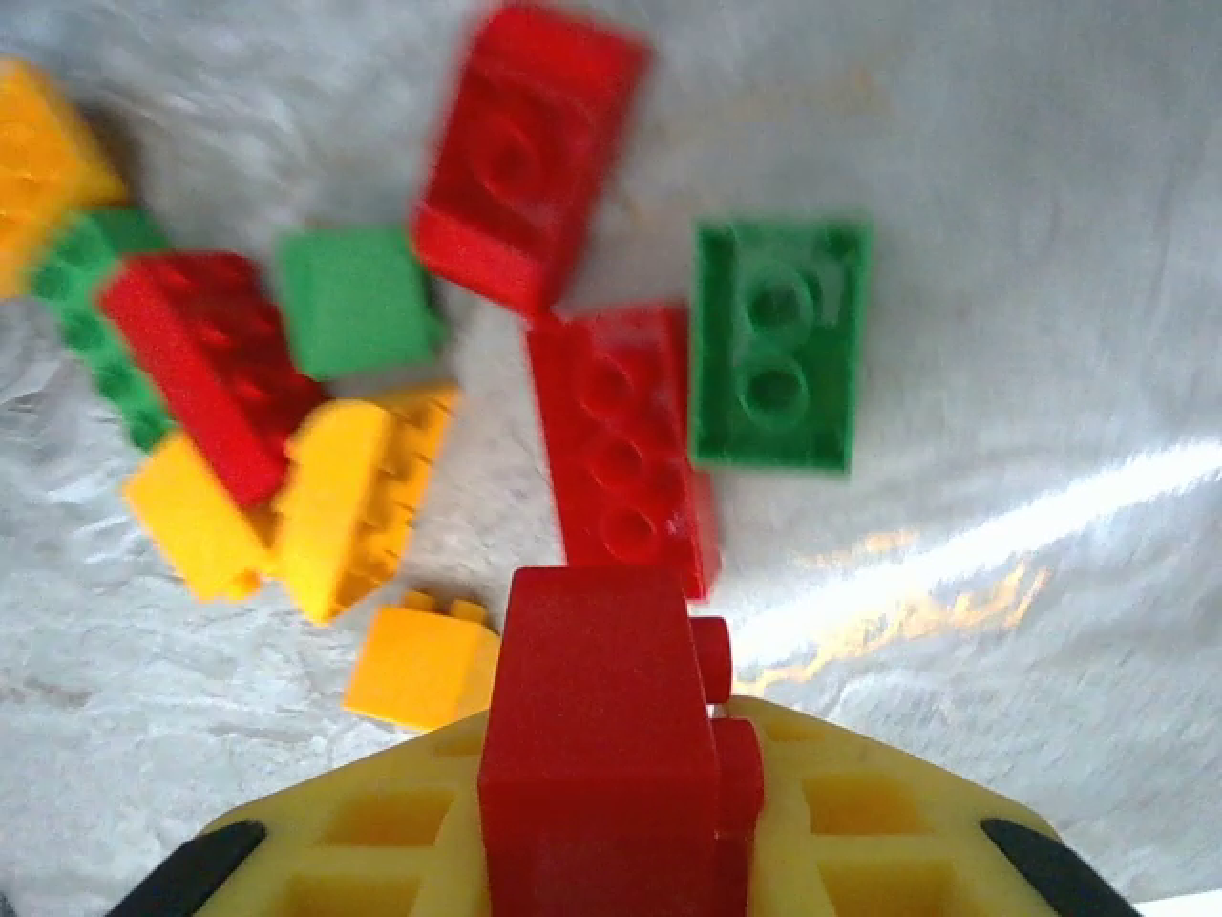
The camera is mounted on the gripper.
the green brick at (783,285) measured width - 3.1 cm.
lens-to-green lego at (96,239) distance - 19.3 cm.
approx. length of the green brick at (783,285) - 4.7 cm.
